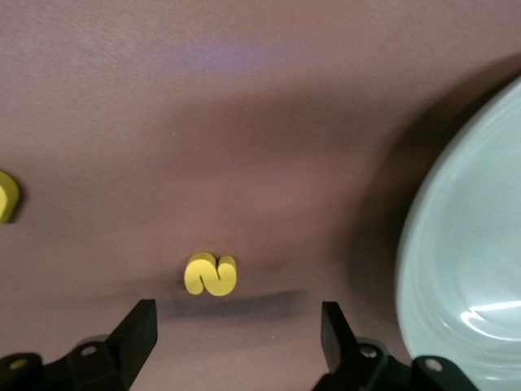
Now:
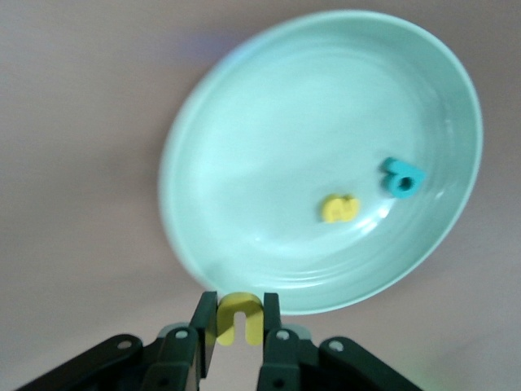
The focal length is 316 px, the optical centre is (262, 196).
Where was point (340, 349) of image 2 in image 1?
on the gripper
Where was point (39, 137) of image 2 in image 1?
[264, 95]
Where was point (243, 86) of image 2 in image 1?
out of view
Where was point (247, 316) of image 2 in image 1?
moved
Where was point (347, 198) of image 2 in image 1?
out of view
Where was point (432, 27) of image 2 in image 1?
out of view
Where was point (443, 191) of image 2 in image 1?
out of view
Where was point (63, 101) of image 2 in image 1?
[315, 56]
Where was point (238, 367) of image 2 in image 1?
out of view
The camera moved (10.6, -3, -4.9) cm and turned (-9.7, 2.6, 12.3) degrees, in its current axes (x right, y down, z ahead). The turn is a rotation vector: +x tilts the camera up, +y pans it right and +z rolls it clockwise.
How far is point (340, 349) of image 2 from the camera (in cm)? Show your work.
Match in image 1: it moves with the camera, so can't triangulate
Depth ≈ 10.7 cm
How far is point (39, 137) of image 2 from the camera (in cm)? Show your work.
Match in image 1: (264, 95)
Lens distortion: small
Corrected for the turn = (264, 95) rotated by (9.7, -2.6, -12.3) degrees = (220, 36)
Disparity in x = 220 − 39 = 181 px
Pixels from centre = 220 − 262 = -42 px
Depth = (focal length × move right − pixels from centre × move ahead) / disparity = (316 × 10.6 − (-42) × (-4.9)) / 181 = (3349.6 − 205.8) / 181 = 3143.8 / 181 = 17.4 cm
